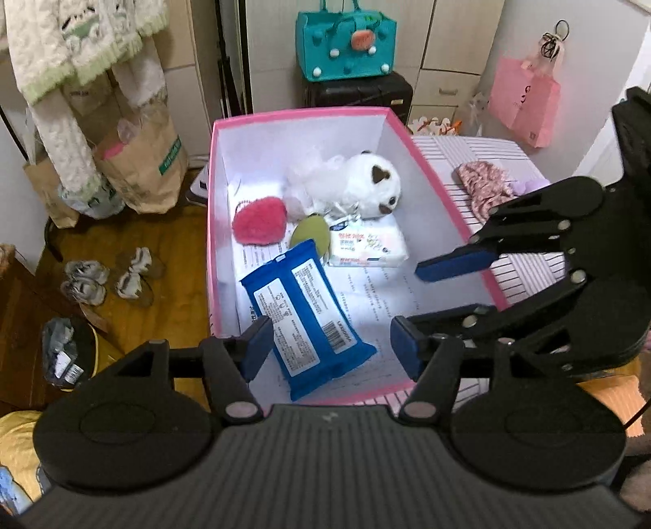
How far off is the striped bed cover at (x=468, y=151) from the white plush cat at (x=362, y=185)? 11.7in
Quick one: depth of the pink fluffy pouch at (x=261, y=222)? 12.3in
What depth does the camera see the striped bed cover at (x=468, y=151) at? 19.1in
